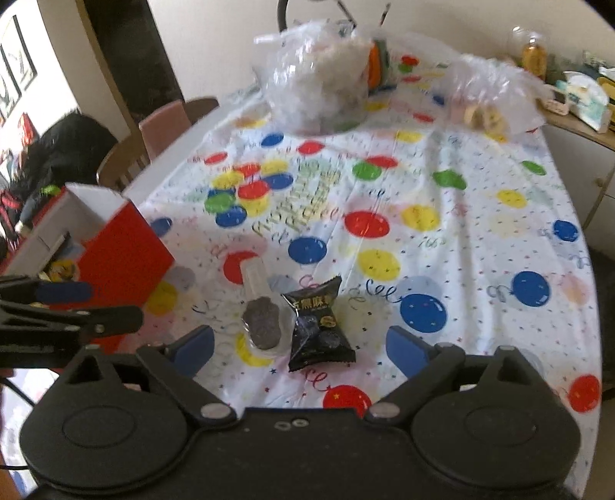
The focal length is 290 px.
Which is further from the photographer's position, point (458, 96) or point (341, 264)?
point (458, 96)

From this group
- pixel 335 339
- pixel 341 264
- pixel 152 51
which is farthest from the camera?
pixel 152 51

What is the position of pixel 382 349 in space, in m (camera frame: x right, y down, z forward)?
(0.066, 0.073, 0.223)

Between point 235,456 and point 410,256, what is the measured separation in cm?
26.2

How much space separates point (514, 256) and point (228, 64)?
42.23 inches

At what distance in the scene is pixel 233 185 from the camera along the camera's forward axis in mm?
405

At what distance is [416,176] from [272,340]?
0.884 feet

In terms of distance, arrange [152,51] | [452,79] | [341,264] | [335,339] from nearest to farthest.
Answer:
[335,339] → [341,264] → [452,79] → [152,51]

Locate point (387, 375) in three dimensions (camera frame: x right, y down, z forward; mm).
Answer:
(68, 90, 208)

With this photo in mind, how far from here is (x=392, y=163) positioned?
36.5 cm

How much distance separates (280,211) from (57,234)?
403 mm

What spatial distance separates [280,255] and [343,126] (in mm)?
275

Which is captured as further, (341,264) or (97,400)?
(341,264)

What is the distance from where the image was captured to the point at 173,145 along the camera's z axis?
57.3 centimetres

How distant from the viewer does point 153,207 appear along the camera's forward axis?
419 mm

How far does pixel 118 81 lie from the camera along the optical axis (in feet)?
6.48

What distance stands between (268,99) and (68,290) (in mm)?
425

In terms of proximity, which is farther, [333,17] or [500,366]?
[333,17]

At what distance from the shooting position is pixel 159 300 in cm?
30.0

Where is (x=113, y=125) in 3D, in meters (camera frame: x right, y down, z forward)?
(-1.363, -0.989, 1.571)

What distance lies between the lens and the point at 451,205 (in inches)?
11.91

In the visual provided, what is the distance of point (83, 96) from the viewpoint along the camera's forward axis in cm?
124.8

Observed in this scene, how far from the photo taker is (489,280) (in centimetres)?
23.7
